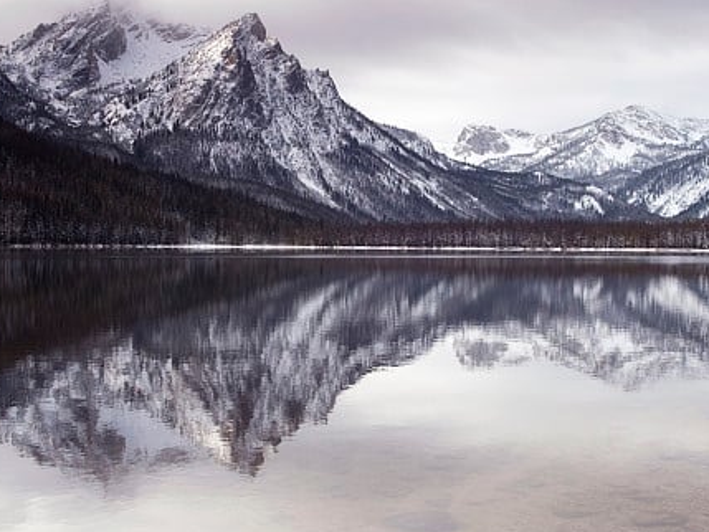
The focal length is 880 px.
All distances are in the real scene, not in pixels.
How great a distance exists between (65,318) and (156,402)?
29.0 meters

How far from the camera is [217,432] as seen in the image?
1053 inches

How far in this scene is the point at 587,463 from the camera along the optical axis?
2297 cm

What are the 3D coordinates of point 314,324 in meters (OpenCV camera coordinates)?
(-2.50, 3.78, 56.15)

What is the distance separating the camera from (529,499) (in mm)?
19643

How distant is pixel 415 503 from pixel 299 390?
14.9 metres

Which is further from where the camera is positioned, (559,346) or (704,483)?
(559,346)

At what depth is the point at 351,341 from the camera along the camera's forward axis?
48579 mm

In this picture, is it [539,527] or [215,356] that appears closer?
[539,527]

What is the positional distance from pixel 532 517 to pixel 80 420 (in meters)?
15.7

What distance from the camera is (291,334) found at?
1988 inches

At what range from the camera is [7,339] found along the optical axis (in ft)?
151

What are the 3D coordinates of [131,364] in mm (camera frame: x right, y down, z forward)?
(-9781, 4349, 39019)

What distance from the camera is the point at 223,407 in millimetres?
30341

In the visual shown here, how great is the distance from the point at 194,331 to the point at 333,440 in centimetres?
2680

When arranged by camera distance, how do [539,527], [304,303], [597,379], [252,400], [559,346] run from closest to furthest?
[539,527] → [252,400] → [597,379] → [559,346] → [304,303]

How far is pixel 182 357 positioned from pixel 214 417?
41.6 feet

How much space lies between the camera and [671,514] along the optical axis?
60.4ft

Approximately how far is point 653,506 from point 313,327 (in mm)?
36518

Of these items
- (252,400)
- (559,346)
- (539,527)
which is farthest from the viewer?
(559,346)

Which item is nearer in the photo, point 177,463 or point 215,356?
point 177,463

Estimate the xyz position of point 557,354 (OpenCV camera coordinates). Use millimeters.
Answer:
(10629, 4638, 45211)

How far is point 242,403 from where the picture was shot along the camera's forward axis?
31.0m
